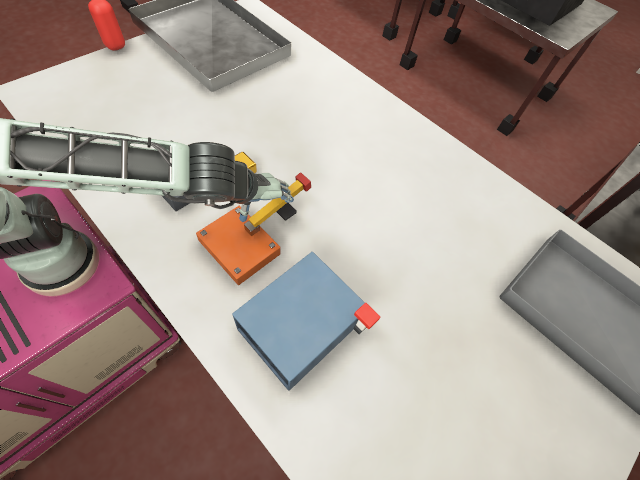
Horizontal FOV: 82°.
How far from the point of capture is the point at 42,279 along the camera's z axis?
0.926 metres

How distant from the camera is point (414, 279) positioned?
2.771 ft

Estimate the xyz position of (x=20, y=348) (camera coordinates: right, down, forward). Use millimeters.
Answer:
(-739, 268, 910)

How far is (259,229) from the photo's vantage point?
82.7 cm

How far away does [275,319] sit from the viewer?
26.36 inches

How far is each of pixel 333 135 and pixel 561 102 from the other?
2415 mm

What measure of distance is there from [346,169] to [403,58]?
205.4cm

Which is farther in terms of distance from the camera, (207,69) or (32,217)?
(207,69)

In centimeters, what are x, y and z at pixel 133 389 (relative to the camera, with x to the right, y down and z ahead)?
(-73.1, 58.6, 144.5)

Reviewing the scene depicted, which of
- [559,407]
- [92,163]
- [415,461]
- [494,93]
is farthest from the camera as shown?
[494,93]

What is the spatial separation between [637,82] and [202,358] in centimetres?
373.5

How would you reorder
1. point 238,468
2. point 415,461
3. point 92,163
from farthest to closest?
point 238,468
point 415,461
point 92,163

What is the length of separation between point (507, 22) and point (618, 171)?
3.574 feet

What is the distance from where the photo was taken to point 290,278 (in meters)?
0.714

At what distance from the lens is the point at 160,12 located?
4.249ft

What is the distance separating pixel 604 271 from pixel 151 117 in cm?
122.9

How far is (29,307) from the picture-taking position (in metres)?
0.963

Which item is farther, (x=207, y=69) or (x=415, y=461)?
(x=207, y=69)

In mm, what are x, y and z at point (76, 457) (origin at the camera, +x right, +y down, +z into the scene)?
(-869, 776, 1316)

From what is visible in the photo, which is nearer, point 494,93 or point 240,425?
point 240,425

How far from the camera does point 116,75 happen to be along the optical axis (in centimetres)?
111.2

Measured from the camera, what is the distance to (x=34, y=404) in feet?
3.436

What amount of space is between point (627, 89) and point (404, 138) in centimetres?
283.2
